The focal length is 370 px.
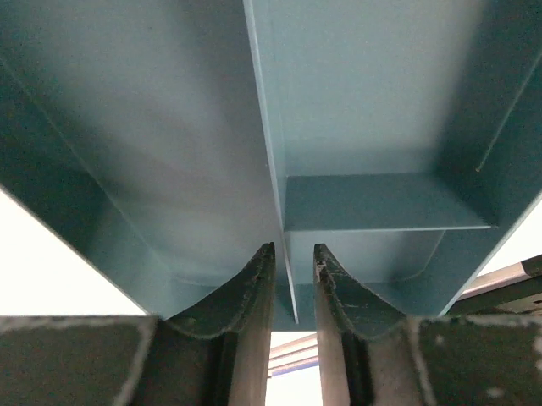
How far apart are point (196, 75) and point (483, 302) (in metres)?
0.232

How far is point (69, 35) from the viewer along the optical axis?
0.097m

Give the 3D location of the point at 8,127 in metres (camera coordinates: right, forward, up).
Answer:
(-0.075, 0.109, 0.022)

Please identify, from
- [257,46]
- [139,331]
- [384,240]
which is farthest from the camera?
[384,240]

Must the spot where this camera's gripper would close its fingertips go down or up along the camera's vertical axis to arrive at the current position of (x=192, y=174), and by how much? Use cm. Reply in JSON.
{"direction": "up", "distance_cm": 3.0}

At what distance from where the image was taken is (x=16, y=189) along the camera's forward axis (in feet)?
0.370

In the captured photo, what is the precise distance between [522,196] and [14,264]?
0.838 ft

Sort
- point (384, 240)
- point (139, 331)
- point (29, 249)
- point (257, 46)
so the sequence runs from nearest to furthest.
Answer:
point (139, 331) < point (257, 46) < point (384, 240) < point (29, 249)

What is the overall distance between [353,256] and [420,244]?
0.034 metres

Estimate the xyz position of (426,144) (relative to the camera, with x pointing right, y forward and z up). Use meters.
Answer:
(0.053, 0.121, 0.020)

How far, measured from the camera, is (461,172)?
0.426 ft

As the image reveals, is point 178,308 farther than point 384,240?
Yes

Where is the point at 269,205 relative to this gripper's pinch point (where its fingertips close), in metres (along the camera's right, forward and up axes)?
(-0.010, 0.004, 0.018)

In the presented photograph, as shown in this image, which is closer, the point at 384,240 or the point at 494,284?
the point at 384,240

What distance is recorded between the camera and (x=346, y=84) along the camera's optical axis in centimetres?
10.5

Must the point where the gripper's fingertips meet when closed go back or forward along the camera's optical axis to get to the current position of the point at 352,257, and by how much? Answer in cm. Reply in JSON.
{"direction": "forward", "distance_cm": 3.8}

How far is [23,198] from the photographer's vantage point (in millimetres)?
115

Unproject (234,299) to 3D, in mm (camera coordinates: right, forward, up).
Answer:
(-9, 87, -23)

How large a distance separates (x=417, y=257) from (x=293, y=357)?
0.238 m

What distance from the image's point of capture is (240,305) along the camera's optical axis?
8.3cm

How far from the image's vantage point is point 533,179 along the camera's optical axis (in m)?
0.099

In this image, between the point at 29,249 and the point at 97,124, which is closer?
the point at 97,124

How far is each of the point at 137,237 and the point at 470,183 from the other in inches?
5.86

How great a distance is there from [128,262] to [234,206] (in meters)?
0.060

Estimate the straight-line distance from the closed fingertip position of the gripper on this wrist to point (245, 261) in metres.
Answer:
0.054

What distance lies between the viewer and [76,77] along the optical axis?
0.355ft

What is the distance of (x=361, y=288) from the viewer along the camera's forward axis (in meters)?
0.093
